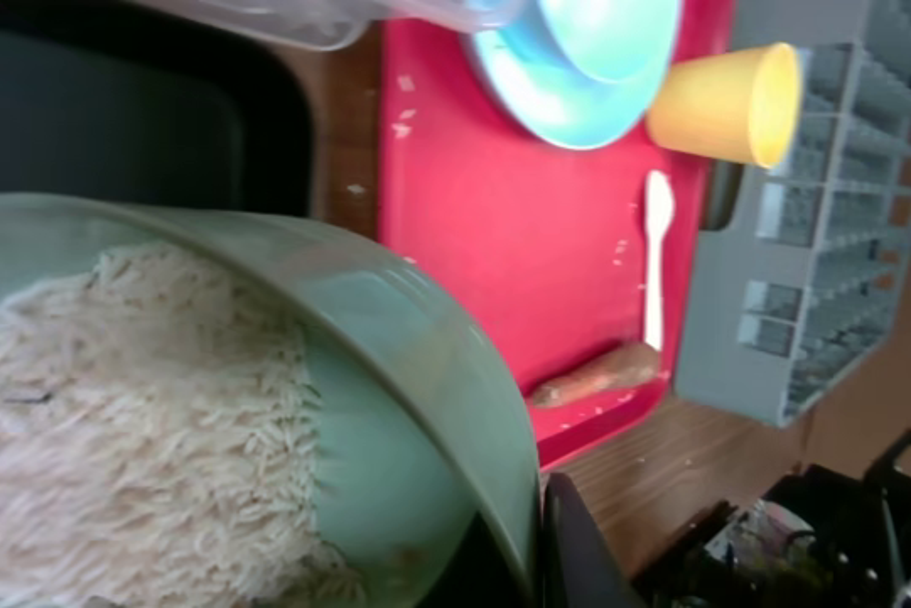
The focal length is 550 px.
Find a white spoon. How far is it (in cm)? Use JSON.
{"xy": [658, 188], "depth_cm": 41.4}
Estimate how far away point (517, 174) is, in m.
0.309
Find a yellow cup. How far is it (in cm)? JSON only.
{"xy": [722, 117], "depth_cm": 34.2}
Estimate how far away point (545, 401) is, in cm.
36.6
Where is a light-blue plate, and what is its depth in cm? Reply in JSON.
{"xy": [579, 112], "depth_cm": 32.6}
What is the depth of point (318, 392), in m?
0.110
